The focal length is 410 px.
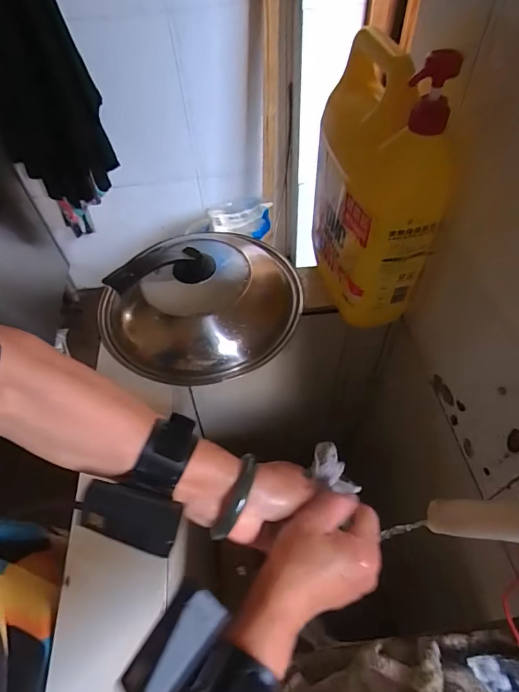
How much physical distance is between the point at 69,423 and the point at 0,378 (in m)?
0.054

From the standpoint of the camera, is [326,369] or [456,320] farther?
[326,369]

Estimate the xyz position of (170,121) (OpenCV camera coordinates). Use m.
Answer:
(-0.248, -0.626, 1.144)

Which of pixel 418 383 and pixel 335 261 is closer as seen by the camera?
pixel 335 261

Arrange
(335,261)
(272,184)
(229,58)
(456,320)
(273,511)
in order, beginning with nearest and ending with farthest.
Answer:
(273,511) < (335,261) < (456,320) < (229,58) < (272,184)

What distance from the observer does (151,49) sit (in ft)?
3.115

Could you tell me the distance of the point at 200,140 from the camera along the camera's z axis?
122.1cm

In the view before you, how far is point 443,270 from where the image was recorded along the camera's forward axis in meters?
0.583

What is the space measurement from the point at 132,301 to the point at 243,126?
784 millimetres

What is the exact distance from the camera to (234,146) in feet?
3.994

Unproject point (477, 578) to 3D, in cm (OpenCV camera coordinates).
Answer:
(25.5, 27.3, 48.1)

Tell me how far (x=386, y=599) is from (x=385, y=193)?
50.0cm

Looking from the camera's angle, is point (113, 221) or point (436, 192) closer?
point (436, 192)

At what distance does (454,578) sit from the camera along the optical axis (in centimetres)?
49.4

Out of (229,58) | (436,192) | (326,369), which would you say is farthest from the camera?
(229,58)

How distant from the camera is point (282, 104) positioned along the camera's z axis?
4.073 ft

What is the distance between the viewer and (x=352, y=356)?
708 millimetres

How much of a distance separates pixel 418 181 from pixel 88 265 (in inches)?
53.34

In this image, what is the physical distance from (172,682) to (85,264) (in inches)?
58.98

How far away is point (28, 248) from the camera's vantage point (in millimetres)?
1419

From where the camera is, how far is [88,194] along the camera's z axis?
1.217 metres

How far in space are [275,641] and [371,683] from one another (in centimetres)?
13.1

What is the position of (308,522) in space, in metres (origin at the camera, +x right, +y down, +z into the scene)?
(0.036, 0.132, 0.307)
